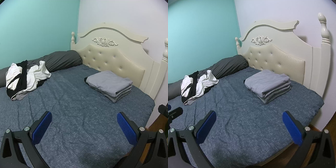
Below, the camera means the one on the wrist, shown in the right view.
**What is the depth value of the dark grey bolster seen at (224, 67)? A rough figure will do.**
Maybe 110 cm.

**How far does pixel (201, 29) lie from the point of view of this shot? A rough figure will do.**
95 cm or so.

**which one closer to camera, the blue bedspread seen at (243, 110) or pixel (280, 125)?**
The closer one is pixel (280, 125).

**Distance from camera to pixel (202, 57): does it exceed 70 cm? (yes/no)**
Yes

